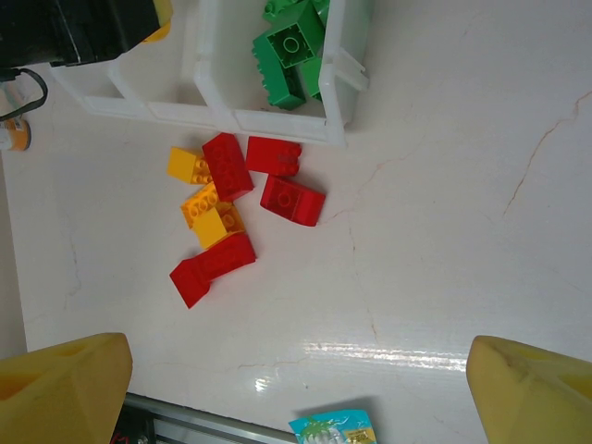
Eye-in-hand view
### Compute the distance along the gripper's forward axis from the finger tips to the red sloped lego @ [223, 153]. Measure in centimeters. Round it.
29 cm.

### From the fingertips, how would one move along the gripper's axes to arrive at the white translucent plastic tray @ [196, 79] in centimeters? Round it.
Left: 9 cm / up: 4 cm / forward: 26 cm.

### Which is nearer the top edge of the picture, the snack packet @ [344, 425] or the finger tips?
The finger tips.

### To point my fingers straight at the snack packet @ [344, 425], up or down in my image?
Down.

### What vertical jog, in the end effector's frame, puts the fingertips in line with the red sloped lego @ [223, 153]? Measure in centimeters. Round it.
Down: 3 cm.

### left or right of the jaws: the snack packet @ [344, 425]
Right.

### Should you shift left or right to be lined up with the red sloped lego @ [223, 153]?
Left.

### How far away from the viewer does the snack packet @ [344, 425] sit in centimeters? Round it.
33 cm.

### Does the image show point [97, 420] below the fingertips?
Yes.

